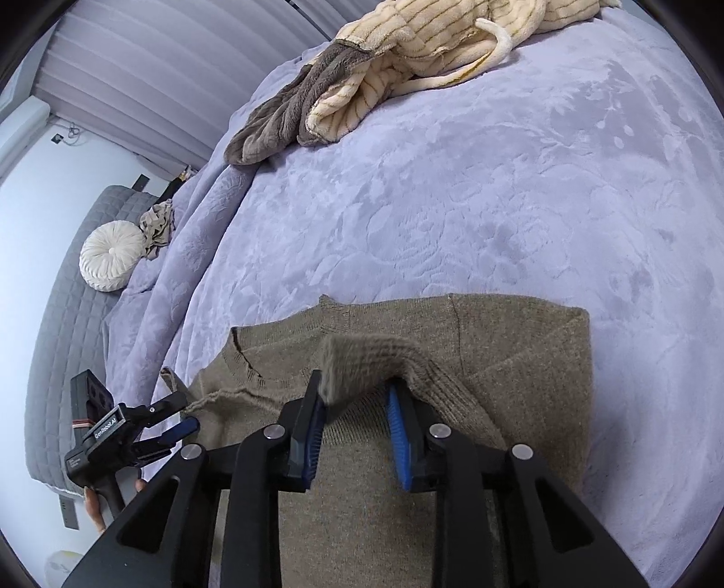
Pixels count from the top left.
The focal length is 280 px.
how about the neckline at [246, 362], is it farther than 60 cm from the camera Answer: No.
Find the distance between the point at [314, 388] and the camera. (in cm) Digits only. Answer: 10.4
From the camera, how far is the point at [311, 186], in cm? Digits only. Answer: 31.2
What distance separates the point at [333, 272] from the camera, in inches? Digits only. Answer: 9.3
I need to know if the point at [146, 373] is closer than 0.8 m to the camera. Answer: Yes.
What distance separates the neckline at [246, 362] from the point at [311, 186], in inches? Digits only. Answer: 8.5
